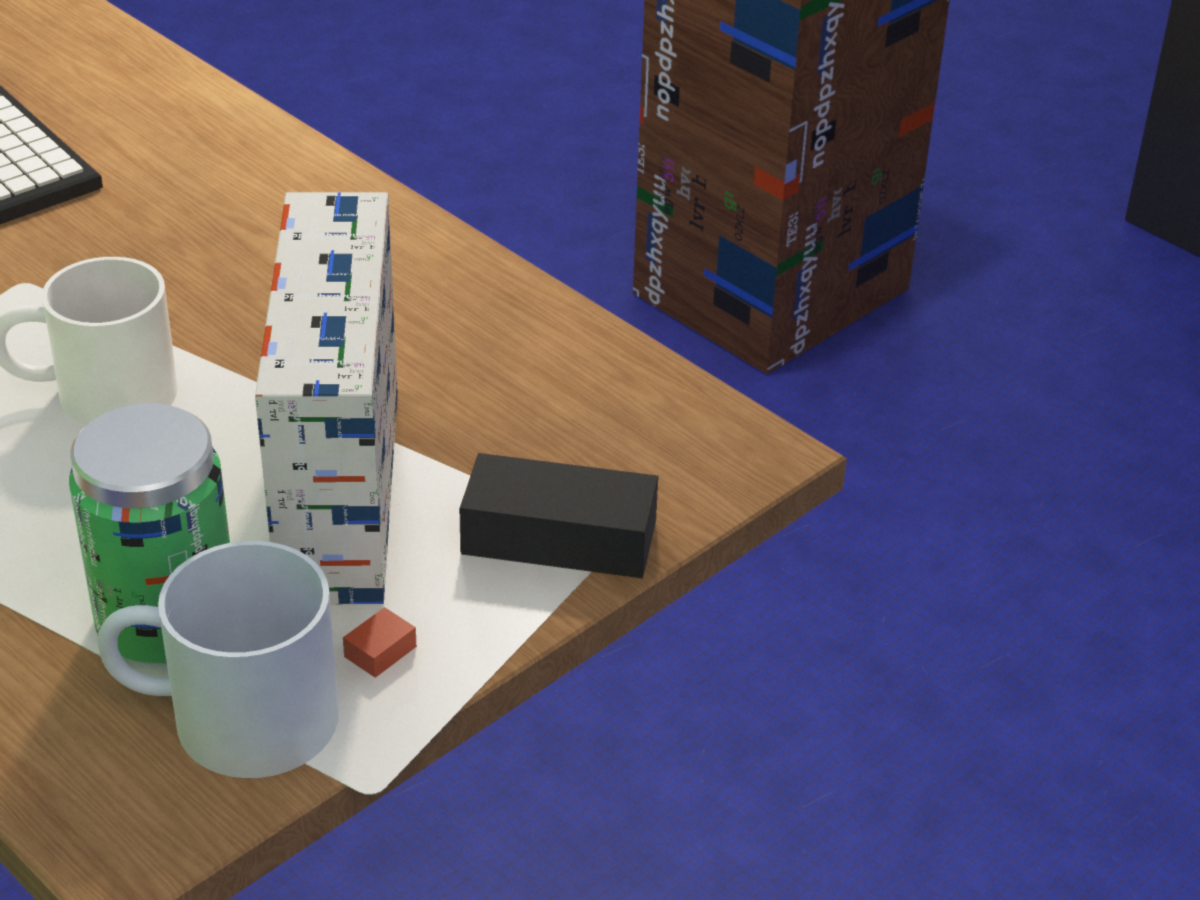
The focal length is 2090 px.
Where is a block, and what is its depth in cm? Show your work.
Position in the image: (558, 515)
Edge pixels: (461, 502), (654, 527)
Apparent span = √((654 − 461)² + (527 − 502)²) = 195 px
Physical span ≈ 11.3 cm
Depth = focal length × physical span ÷ apparent span = 2090 × 11.3 ÷ 195 = 121.1 cm
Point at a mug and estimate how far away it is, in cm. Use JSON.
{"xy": [105, 350], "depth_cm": 128.0}
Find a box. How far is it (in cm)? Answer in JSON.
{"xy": [331, 389], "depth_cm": 110.6}
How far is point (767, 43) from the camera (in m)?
2.57
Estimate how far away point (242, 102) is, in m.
1.64
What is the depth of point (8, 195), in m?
1.50
